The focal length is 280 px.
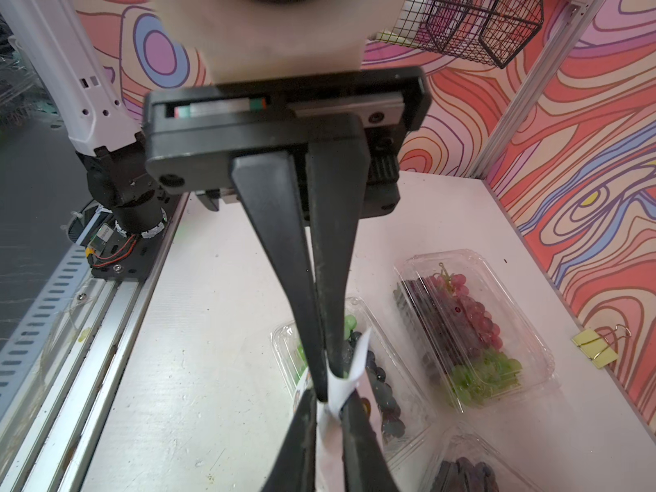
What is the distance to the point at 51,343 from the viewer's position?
1.090 ft

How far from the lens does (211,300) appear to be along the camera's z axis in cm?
40.3

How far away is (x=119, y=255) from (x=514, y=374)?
1.905 feet

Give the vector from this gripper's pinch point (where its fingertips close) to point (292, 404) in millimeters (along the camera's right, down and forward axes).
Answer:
(-45, 129, 240)

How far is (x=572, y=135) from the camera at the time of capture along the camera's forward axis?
1.840 feet

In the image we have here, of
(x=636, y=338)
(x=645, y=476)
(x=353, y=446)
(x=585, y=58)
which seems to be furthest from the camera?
(x=585, y=58)

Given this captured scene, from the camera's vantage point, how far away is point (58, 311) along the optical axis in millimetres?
356

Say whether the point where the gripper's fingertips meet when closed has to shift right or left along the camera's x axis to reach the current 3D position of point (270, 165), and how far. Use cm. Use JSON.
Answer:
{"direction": "left", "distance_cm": 2.2}

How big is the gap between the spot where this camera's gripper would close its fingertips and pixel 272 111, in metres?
0.098

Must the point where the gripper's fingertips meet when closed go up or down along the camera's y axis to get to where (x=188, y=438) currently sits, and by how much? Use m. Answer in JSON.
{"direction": "down", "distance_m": 0.143}

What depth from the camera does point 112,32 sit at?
536 millimetres

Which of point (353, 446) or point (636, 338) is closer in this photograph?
point (353, 446)

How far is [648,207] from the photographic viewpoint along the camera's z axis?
43.8 centimetres

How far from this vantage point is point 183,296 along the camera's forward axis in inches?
15.72

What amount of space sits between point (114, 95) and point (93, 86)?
0.077 ft

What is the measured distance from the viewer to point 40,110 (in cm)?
59.2

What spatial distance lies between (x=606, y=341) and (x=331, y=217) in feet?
2.113

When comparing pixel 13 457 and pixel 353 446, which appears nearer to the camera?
pixel 353 446

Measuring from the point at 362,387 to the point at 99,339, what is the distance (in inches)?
15.23

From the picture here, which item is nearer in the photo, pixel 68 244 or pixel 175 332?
pixel 175 332

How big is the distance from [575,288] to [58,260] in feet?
2.891

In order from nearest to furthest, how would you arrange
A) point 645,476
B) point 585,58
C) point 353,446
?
point 353,446
point 645,476
point 585,58

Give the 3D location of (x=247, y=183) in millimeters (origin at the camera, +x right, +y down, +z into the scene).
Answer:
(-27, -20, 95)

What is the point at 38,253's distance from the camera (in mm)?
399

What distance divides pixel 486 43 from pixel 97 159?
660mm

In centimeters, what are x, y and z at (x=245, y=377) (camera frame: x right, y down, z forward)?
(-10.2, 15.4, 34.6)

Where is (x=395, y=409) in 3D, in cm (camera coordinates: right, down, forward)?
(8.0, 18.3, 32.8)
